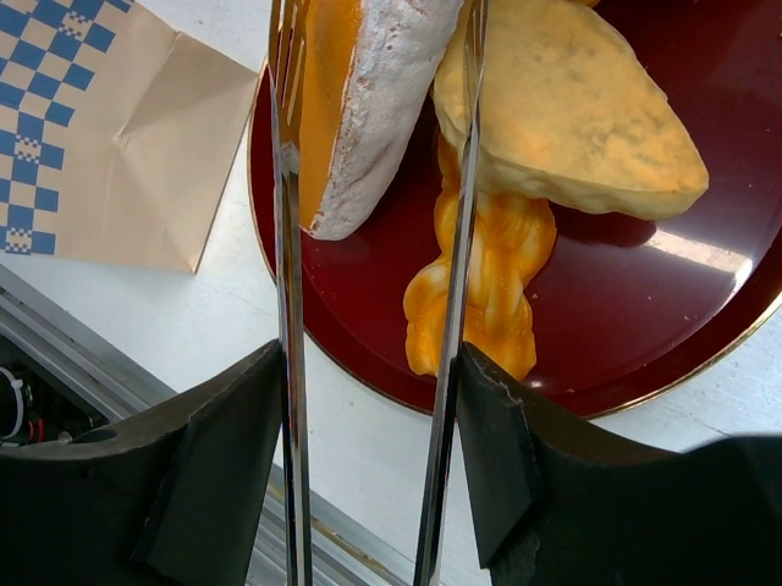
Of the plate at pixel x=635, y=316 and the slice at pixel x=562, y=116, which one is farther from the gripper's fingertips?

plate

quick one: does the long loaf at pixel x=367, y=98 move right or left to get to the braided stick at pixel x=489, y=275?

right

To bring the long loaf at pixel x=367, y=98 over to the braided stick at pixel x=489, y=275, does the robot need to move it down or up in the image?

down

